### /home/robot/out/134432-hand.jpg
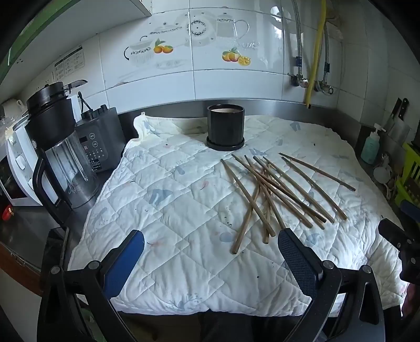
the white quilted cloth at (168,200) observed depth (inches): 11.8
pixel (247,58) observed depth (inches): 16.8
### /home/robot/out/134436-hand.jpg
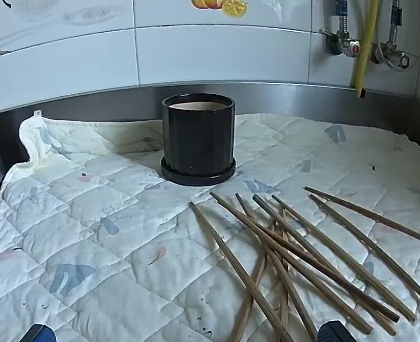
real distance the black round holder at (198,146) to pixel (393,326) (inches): 12.7
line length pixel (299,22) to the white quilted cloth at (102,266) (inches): 21.6
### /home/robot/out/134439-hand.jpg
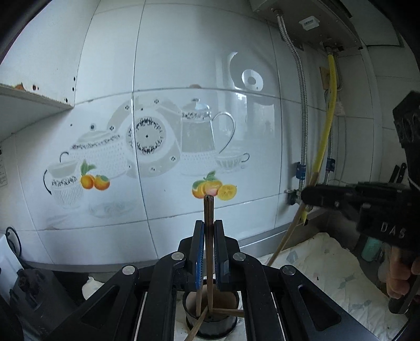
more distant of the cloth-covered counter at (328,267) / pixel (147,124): cloth-covered counter at (328,267)
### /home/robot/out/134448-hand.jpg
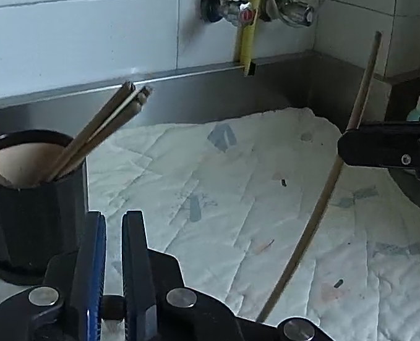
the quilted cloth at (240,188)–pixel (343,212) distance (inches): 5.4
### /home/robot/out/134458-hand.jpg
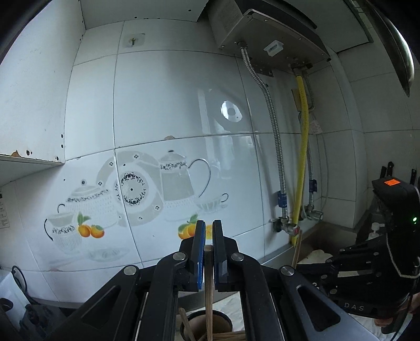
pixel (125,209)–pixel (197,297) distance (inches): 10.8
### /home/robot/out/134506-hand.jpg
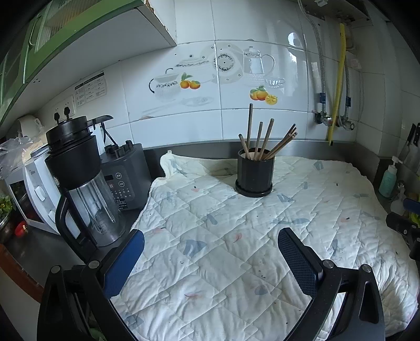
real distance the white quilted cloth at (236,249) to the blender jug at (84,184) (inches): 13.3
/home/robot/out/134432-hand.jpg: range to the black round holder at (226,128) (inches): 16.0
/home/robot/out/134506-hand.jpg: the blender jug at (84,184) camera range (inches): 10.1
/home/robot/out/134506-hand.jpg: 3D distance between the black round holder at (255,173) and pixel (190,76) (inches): 14.5
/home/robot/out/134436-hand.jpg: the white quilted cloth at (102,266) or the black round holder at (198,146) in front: white quilted cloth
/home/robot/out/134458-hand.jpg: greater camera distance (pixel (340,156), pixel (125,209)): pixel (340,156)
